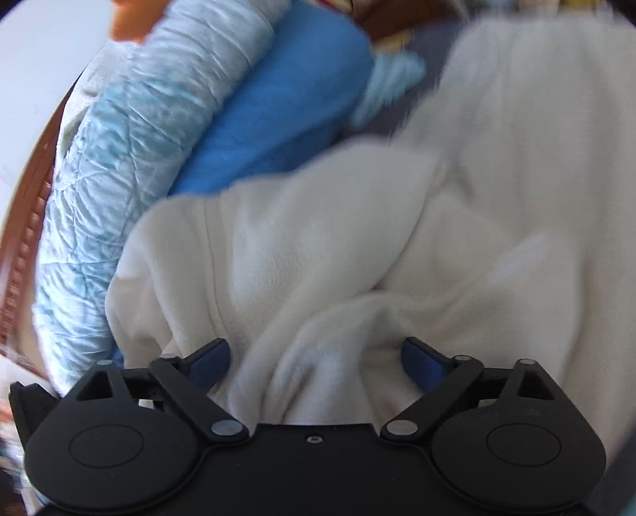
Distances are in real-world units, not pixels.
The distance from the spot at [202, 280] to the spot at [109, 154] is 19.6 centimeters.
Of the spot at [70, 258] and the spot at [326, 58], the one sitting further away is the spot at [326, 58].
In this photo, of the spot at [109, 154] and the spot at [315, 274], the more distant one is the spot at [109, 154].
